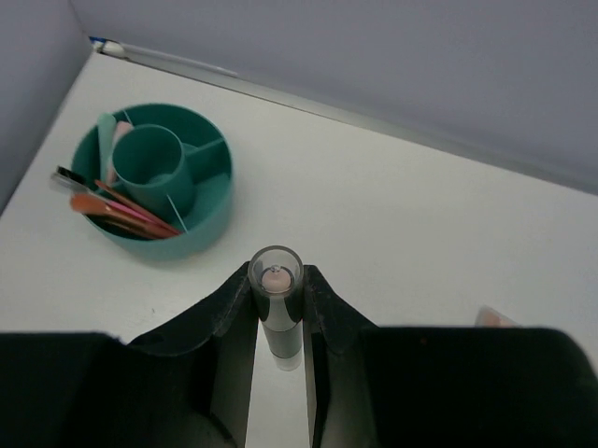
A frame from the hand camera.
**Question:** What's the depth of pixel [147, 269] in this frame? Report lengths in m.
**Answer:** It's roughly 0.404 m from the lens.

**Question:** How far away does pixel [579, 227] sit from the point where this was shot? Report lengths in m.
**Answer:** It's about 0.504 m away.

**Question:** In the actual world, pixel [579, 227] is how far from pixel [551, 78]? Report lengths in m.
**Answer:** That's roughly 0.222 m.

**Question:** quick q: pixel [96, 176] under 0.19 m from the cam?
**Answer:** no

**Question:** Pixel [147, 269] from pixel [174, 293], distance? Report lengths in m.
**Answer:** approx 0.041 m

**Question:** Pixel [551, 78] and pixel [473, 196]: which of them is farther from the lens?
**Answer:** Pixel [473, 196].

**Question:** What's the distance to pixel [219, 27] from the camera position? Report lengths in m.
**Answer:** I'd estimate 0.457 m.

